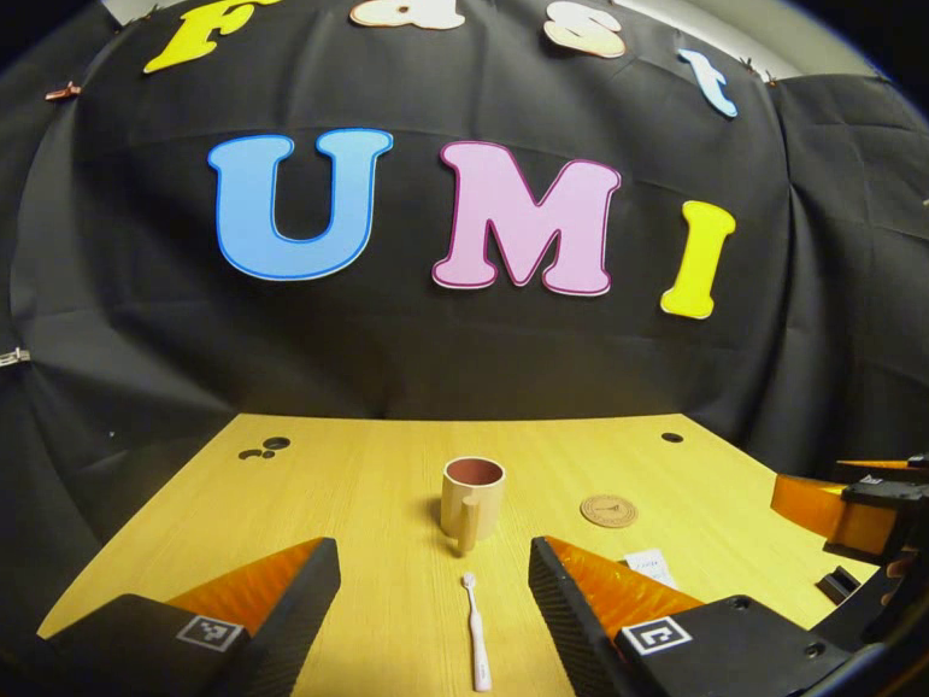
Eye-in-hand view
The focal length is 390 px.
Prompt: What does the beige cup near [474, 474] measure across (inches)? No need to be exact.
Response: 3 in

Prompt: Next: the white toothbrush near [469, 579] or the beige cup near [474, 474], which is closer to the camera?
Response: The white toothbrush

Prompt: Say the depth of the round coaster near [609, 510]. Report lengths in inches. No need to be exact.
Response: 19 in

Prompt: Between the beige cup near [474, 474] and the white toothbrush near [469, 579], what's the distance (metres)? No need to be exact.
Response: 0.16 m

